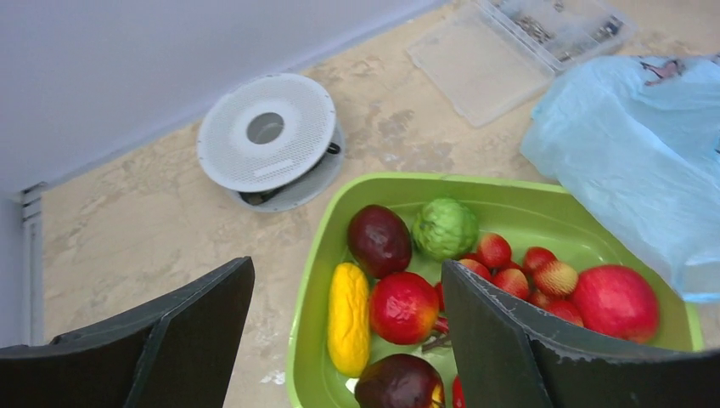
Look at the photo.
Q1. Scanning this image left to right, as in English, would you reach the red ball at (615, 302) before or after the centre?
A1. after

Q2. Sliding the camera sideways to centre the red ball at (615, 302), which way should it move, right or left?
A2. right

Q3. From the camera's view, to sweep the lumpy green ball at (444, 228) away from the gripper, do you sweep to the right?
A3. yes

Q4. With a dark bar growing down from the image's top, would the red ball at (615, 302) stay uncovered longer than the lumpy green ball at (444, 228)?
A4. yes

